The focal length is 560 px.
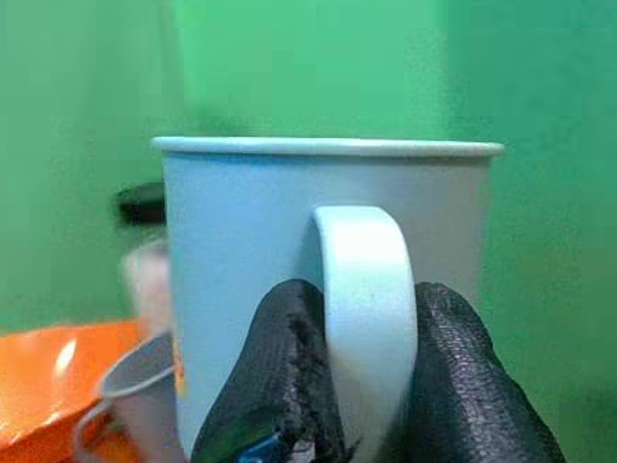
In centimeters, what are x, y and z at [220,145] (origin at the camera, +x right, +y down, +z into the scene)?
(-1.8, -1.7, 11.3)

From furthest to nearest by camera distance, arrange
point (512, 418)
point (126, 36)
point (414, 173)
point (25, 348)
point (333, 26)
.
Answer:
1. point (126, 36)
2. point (25, 348)
3. point (333, 26)
4. point (414, 173)
5. point (512, 418)

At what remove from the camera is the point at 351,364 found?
0.072m

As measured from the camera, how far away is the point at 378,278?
0.250ft

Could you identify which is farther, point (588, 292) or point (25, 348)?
point (25, 348)

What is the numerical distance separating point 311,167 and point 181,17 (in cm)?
49.0

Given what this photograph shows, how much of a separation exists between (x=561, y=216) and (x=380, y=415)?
21.1 cm

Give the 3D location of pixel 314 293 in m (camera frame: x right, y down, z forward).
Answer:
(0.001, 0.009, 0.082)

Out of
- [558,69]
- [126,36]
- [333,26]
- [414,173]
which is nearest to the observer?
[414,173]

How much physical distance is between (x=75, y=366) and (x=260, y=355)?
0.416 meters

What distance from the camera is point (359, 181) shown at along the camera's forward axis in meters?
0.109

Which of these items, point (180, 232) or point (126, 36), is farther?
point (126, 36)

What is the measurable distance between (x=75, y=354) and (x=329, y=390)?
42.6cm

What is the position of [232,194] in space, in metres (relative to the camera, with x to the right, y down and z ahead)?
(-0.015, -0.007, 0.114)

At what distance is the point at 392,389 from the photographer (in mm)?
72

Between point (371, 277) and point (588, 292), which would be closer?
point (371, 277)

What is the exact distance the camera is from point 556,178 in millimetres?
250

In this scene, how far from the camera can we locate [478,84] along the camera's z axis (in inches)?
10.88

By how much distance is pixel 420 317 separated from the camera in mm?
79

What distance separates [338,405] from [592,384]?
0.754ft

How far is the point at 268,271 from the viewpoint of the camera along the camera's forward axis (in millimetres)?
111

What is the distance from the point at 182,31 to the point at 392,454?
539 mm

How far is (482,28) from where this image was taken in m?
0.267
